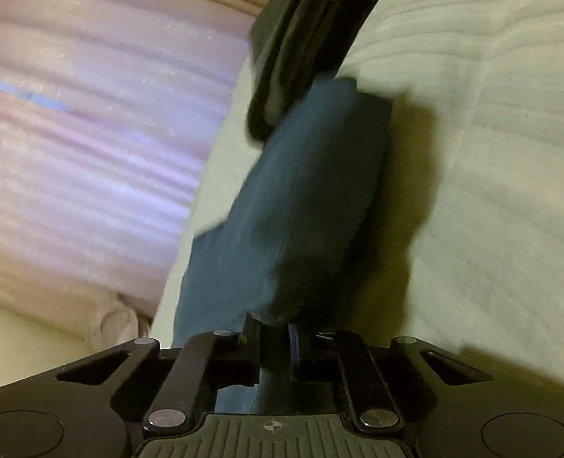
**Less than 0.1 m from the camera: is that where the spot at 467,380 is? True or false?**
true

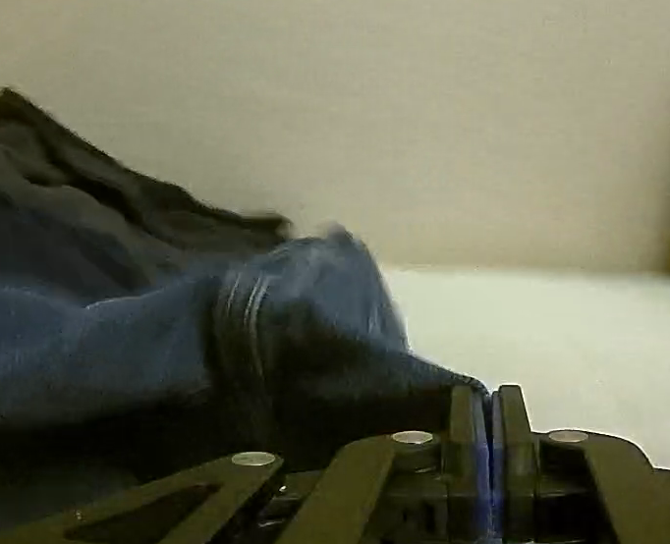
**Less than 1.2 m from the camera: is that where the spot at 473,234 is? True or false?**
true

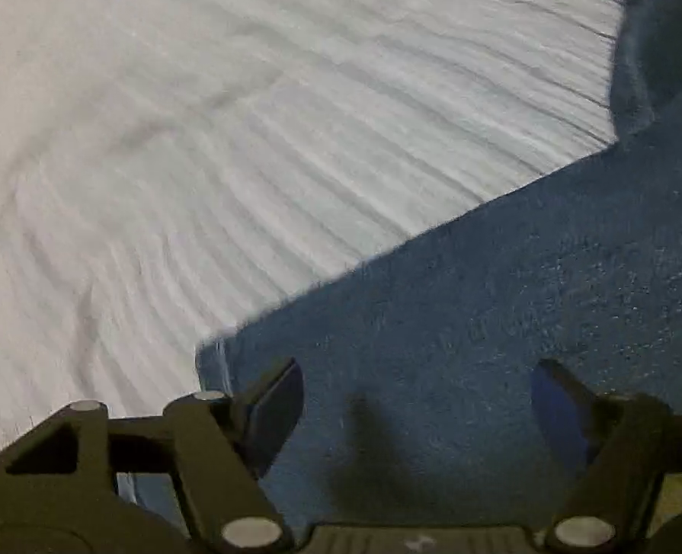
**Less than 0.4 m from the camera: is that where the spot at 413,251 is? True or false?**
true

